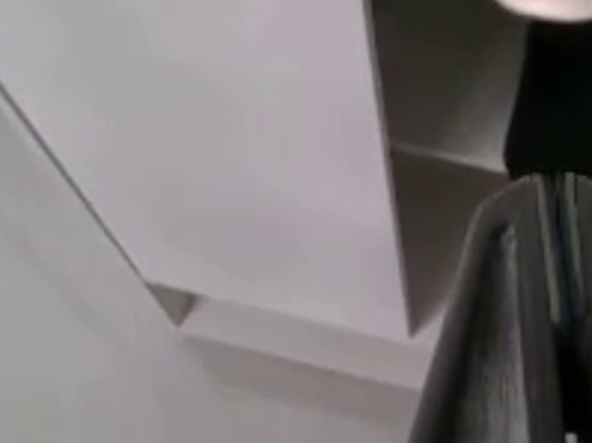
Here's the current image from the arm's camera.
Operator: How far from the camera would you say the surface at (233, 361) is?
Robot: 109.7 cm.
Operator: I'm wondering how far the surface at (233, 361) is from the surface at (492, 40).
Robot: 49.3 cm.
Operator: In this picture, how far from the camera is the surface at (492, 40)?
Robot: 77.9 cm.
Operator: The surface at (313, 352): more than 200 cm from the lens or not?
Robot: No.
